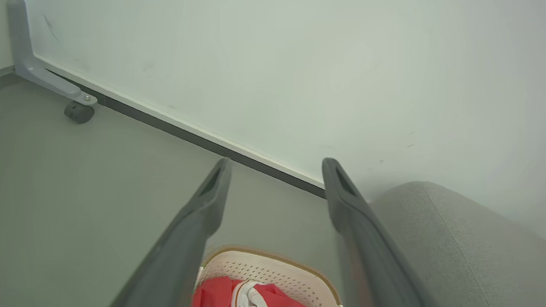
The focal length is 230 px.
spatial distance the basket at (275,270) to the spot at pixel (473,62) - 26.9 in
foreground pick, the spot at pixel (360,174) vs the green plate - No green plate in view
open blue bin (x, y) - Not in this picture
